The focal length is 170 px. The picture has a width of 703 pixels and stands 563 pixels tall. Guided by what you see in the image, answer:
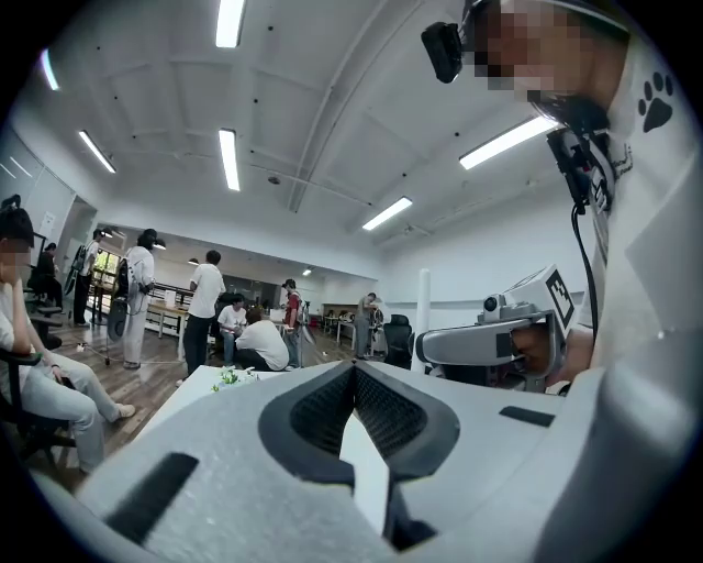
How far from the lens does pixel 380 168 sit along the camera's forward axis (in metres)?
2.526

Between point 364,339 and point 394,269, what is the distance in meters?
2.083

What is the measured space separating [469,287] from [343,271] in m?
2.981

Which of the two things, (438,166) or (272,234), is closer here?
(438,166)

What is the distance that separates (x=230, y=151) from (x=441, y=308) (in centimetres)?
449.1

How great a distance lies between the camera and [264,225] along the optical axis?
139.74 inches

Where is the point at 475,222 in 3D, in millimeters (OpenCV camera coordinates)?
(2425, -1140, 2752)

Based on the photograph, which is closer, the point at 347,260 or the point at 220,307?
the point at 220,307

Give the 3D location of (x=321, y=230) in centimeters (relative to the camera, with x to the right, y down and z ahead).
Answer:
(-82.1, -131.3, 422.1)

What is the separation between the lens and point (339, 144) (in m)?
2.057

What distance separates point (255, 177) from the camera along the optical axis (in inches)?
115.55

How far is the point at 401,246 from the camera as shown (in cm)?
451.7

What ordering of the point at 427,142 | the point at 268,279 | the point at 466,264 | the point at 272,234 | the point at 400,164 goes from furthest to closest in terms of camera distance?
the point at 268,279
the point at 272,234
the point at 466,264
the point at 400,164
the point at 427,142

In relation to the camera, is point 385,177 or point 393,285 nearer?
point 385,177

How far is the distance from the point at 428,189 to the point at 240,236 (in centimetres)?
405.9

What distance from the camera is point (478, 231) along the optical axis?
2682 mm

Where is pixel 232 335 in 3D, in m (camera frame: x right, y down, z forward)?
(-1.794, 0.834, 2.094)

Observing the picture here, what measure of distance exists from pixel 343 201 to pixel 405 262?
2.225m

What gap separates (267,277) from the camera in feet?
17.814

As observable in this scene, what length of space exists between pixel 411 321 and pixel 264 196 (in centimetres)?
479.3

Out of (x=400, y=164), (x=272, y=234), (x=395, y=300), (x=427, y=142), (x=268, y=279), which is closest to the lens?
(x=427, y=142)

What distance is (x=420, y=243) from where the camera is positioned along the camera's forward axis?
3943 millimetres

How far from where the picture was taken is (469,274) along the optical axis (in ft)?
9.145
